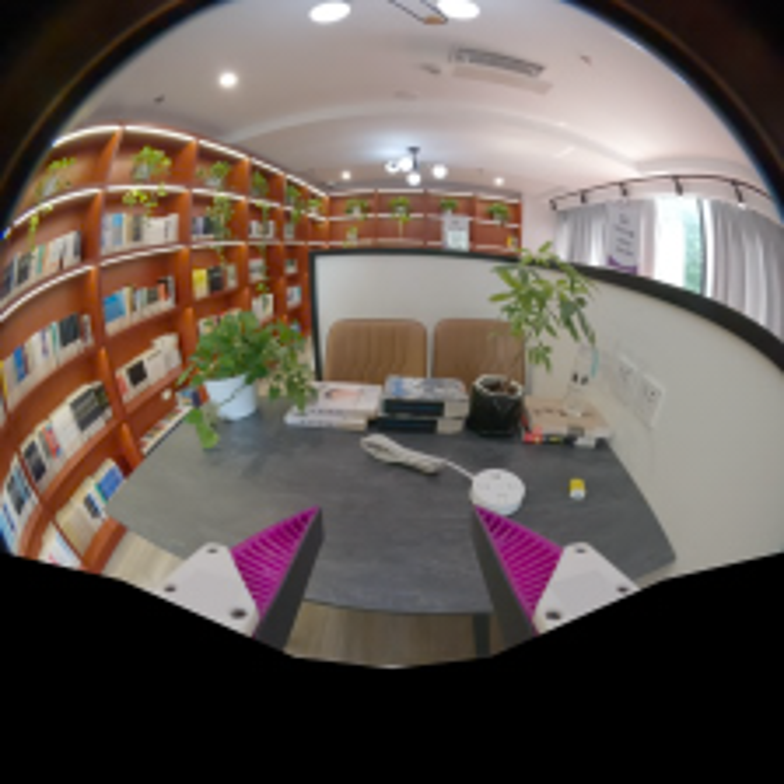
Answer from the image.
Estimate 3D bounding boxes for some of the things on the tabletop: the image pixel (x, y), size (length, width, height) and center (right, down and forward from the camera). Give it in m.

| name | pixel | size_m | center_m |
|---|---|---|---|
| white round power strip | [498, 491] | [0.099, 0.088, 0.033] | [0.190, 0.188, 0.520] |

